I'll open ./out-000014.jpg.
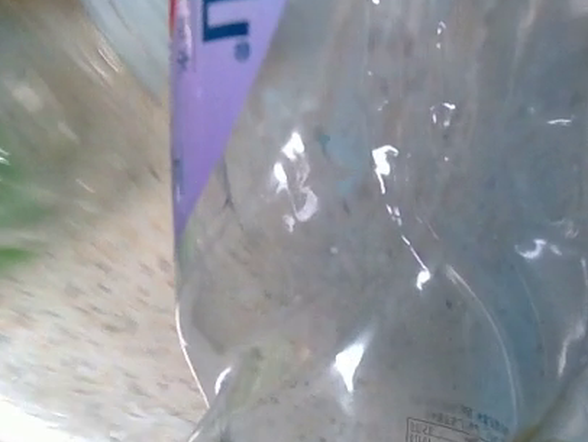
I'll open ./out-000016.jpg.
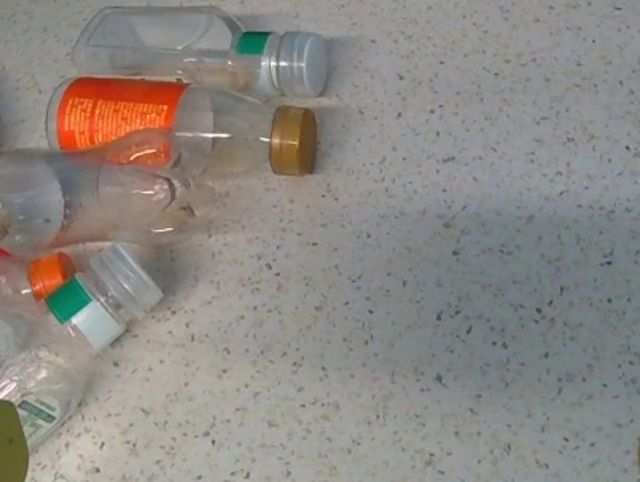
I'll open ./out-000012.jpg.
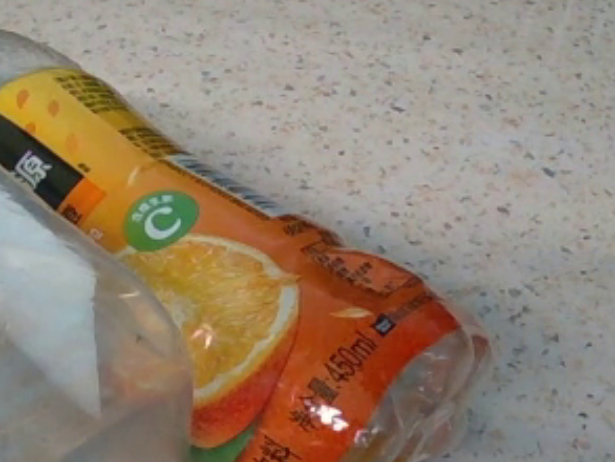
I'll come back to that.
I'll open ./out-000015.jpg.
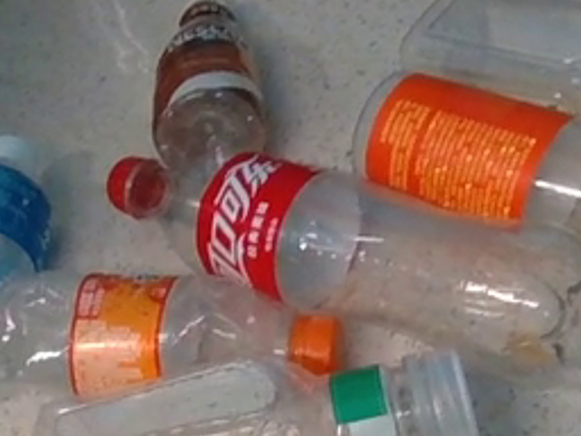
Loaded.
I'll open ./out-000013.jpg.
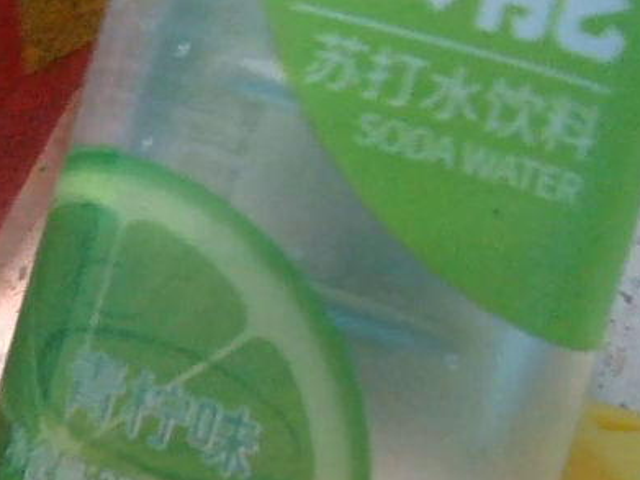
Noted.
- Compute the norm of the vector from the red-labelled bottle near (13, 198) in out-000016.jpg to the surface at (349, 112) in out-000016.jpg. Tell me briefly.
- Best guess: 203 millimeters.
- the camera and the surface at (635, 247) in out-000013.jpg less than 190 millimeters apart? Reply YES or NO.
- YES
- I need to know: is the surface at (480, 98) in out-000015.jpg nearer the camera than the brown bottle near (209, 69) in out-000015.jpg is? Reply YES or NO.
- YES
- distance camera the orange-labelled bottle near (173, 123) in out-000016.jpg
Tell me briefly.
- It's 348 millimeters away.
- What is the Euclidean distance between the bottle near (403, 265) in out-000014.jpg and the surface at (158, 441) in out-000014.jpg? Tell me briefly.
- That's roughly 86 millimeters.
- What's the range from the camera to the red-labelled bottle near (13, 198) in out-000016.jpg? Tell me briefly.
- Roughly 339 millimeters from the viewpoint.
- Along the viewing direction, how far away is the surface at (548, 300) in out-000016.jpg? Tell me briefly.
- Looks like 306 millimeters.
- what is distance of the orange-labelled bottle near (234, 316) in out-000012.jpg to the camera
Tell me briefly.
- 150 millimeters.
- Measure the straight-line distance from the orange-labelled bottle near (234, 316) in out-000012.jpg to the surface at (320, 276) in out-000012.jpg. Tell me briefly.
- roughly 18 millimeters
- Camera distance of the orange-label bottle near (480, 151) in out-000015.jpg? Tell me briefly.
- Around 363 millimeters.
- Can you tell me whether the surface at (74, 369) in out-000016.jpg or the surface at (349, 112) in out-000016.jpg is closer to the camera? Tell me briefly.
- The surface at (74, 369) in out-000016.jpg, by the look of it.
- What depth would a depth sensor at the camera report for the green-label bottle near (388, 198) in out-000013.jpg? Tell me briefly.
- 59 millimeters or so.
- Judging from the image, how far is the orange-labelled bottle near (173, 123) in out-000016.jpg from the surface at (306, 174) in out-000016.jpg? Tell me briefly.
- My estimate is 82 millimeters.
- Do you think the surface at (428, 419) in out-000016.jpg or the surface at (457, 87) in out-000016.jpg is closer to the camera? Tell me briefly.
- It looks like the surface at (428, 419) in out-000016.jpg is nearer.
